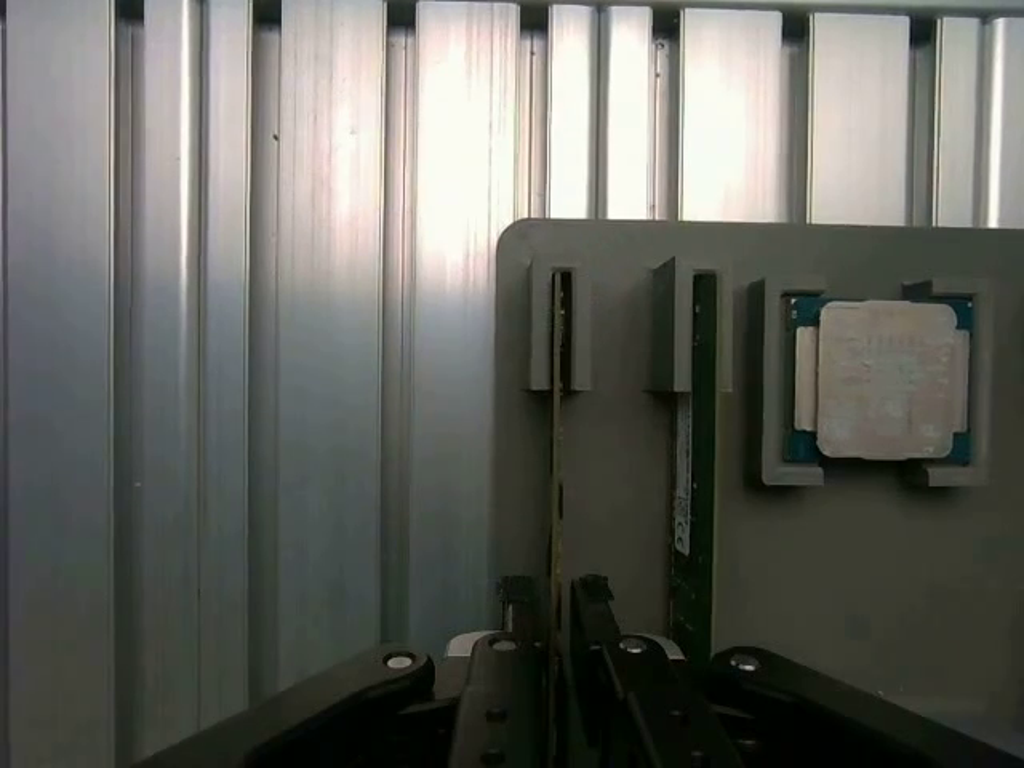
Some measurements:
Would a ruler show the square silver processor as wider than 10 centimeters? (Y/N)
N
